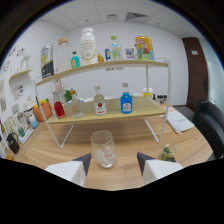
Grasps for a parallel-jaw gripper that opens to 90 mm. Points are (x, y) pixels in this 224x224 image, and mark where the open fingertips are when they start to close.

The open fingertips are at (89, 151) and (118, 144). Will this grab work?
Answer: Yes

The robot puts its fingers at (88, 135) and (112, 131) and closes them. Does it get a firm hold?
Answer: No

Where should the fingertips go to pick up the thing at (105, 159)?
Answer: [[89, 147], [116, 141]]

